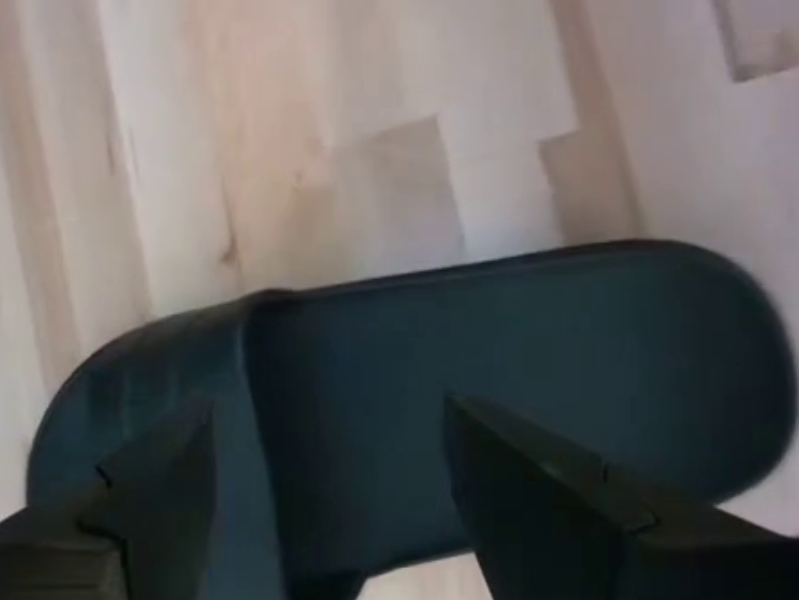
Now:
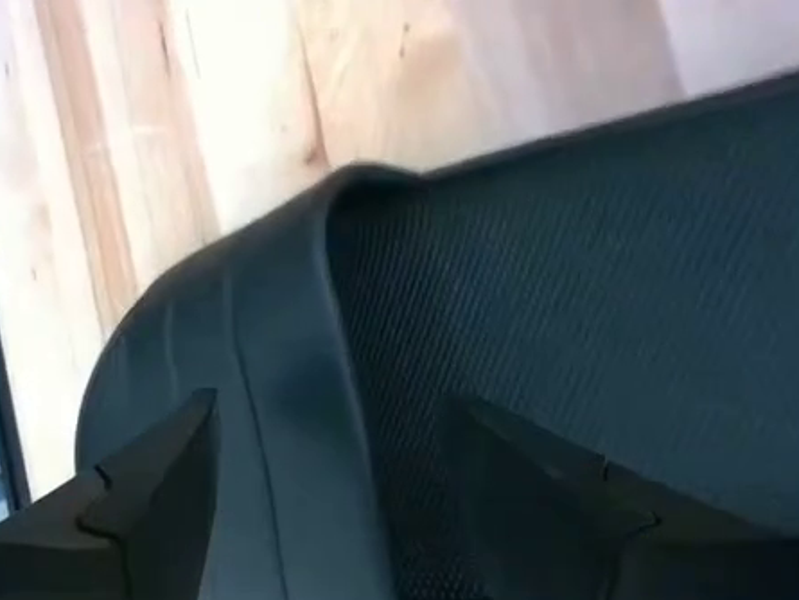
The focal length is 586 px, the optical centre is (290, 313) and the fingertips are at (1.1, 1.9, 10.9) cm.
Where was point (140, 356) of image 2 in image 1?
[99, 397]
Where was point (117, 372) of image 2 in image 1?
[71, 411]
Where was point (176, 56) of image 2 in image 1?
[121, 160]
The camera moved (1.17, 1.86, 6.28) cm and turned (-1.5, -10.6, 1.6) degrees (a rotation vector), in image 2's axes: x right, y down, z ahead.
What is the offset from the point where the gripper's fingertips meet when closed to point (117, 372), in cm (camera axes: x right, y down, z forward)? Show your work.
In image 1: (71, 411)
Lens distortion: small
Corrected for the turn = (71, 411) rotated by (1.5, 10.6, -1.6) degrees = (191, 395)
Disparity in x = 191 - 117 = 74 px
Pixels from centre = 191 - 290 = -99 px
Depth = (focal length * move right - pixels from centre * move ahead) / disparity = (586 * 1.17 - (-99) * 6.28) / 74 = (685.62 - (-621.72)) / 74 = 1307.34 / 74 = 17.7 cm
Right of the camera = (x - centre x) * depth / focal length = (117 - 290) * 17.7 / 586 = -5.2 cm
Down from the camera = (y - centre y) * depth / focal length = (372 - 313) * 17.7 / 586 = 1.8 cm
From the fingertips = (right, down, depth) - fingertips = (-5.2, 1.8, 17.7) - (1.1, 1.9, 10.9) = (-6.3, -0.1, 6.8) cm
Between the fingers? no
